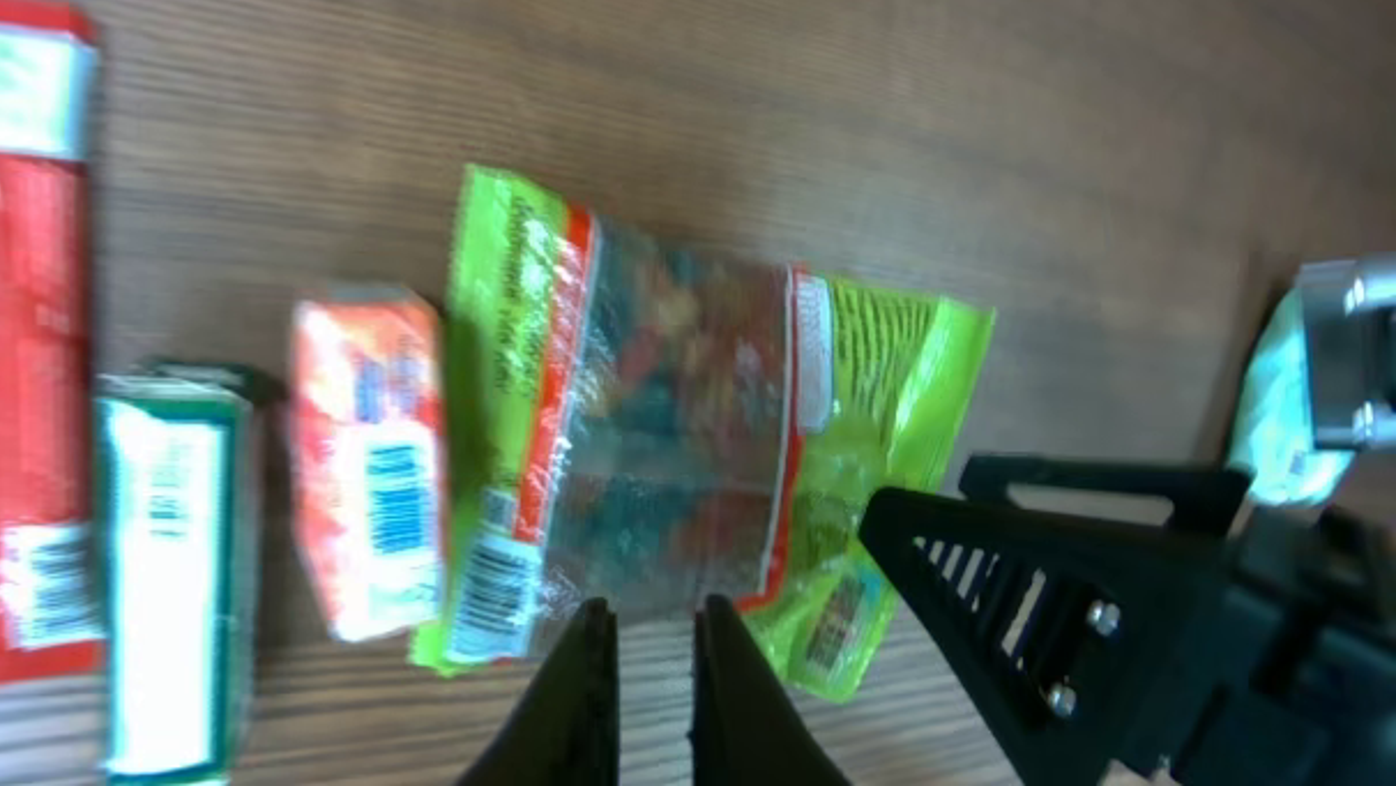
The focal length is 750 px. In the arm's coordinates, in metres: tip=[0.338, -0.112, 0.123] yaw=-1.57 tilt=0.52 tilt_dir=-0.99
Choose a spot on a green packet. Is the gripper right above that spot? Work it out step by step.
Green packet: at (696, 393)
Going straight down, the gripper lands at: (457, 418)
Gap right in the picture ≈ 0.065 m
Gap up in the picture ≈ 0.006 m
Picture right, in the arm's axes = (cos(yaw), sin(yaw)) = (cos(-1.57), sin(-1.57)) = (0.001, -1.000)
Picture up, in the arm's axes = (-sin(yaw), cos(yaw)) = (1.000, 0.001)
Move = gap right * picture right + gap up * picture up = 0.065 * (0.001, -1.000) + 0.006 * (1.000, 0.001) = (0.006, -0.065) m
Goal = tip + move = (0.338, -0.112) + (0.006, -0.065) = (0.344, -0.177) m
Length of the move = sqrt(0.006^2 + (-0.065)^2) = 0.065 m
Lined up (within 0.02 m)? 0.065 >= 0.02, so no
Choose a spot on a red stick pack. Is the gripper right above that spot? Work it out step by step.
Red stick pack: at (10, 628)
Going straight down, the gripper lands at: (457, 418)
Gap right in the picture ≈ -0.103 m
Gap up in the picture ≈ -0.041 m
Picture right, in the arm's axes = (cos(yaw), sin(yaw)) = (cos(-1.57), sin(-1.57)) = (0.001, -1.000)
Picture up, in the arm's axes = (-sin(yaw), cos(yaw)) = (1.000, 0.001)
Move = gap right * picture right + gap up * picture up = -0.103 * (0.001, -1.000) + (-0.041) * (1.000, 0.001) = (-0.041, 0.103) m
Goal = tip + move = (0.338, -0.112) + (-0.041, 0.103) = (0.297, -0.009) m
Length of the move = sqrt((-0.041)^2 + 0.103^2) = 0.111 m
Lined up (within 0.02 m)? 0.111 >= 0.02, so no
